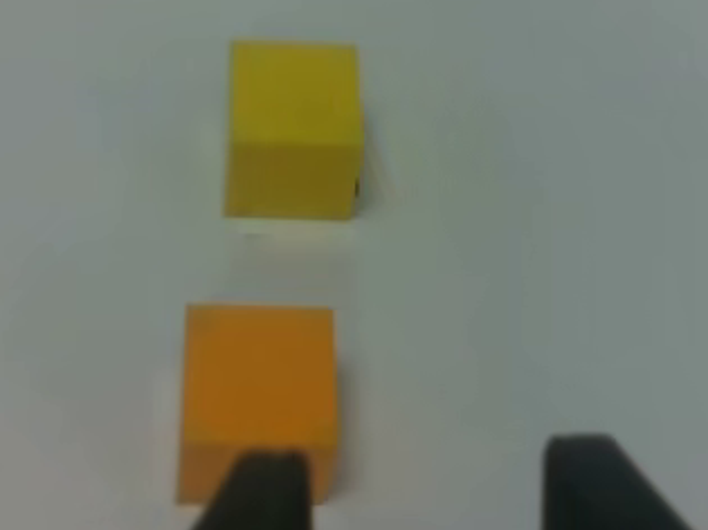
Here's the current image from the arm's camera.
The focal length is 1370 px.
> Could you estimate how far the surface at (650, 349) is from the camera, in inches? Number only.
16.7
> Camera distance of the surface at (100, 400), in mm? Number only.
387
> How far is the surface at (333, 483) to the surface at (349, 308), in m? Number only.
0.058
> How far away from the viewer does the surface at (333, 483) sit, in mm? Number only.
383
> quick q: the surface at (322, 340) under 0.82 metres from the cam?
Yes.
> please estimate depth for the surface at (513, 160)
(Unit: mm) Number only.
460
